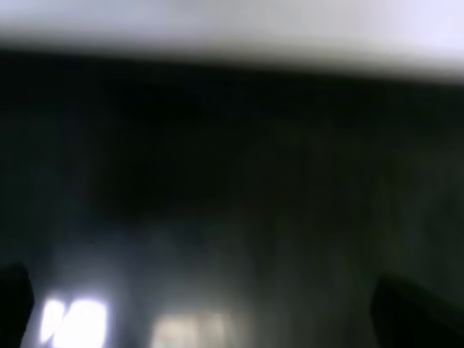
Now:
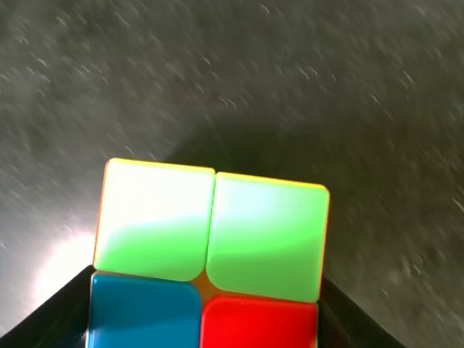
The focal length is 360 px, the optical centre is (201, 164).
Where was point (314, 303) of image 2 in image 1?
out of view
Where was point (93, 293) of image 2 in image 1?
out of view
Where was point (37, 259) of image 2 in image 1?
out of view
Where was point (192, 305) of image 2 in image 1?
out of view
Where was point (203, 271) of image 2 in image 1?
out of view
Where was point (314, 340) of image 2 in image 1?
out of view
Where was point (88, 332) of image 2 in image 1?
out of view
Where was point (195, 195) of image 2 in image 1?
out of view
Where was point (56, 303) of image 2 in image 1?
on the gripper
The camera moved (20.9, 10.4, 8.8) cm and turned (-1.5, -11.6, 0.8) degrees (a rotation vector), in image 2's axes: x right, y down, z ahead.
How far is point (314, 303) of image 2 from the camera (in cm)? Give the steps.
Match in image 1: out of view, so can't triangulate
Estimated depth ≈ 7.9 cm
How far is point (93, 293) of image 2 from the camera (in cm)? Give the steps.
Match in image 1: out of view, so can't triangulate
Estimated depth ≈ 7.9 cm
